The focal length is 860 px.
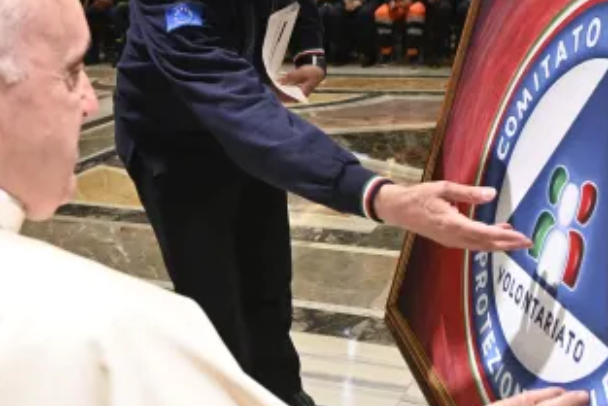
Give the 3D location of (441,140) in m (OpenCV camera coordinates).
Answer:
(0.25, -0.12, 1.57)

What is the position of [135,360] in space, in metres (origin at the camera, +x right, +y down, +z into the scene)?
(-0.15, 0.14, 0.79)

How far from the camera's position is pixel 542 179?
1.16m

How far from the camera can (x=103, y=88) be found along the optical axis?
8.18 m

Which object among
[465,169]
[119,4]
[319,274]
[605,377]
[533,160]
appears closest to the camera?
[605,377]

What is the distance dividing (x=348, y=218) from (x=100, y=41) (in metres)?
6.62

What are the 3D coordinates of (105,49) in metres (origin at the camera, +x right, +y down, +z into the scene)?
(-2.35, -1.83, 10.13)

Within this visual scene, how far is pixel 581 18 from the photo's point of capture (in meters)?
1.13

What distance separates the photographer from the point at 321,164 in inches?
60.4

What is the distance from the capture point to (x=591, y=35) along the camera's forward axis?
43.1 inches

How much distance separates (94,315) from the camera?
780 millimetres

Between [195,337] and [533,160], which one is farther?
[533,160]

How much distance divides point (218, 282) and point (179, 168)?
0.29m

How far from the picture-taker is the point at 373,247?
3.88 metres

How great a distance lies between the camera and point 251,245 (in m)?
2.24

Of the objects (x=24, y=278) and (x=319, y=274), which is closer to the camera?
(x=24, y=278)

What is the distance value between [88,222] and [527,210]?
137 inches

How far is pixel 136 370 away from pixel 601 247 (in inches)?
21.7

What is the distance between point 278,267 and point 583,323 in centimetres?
134

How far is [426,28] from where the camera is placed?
9054 mm

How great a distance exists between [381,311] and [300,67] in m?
1.20

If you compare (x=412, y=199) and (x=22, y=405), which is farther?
(x=412, y=199)

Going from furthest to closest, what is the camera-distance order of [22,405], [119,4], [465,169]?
[119,4], [465,169], [22,405]
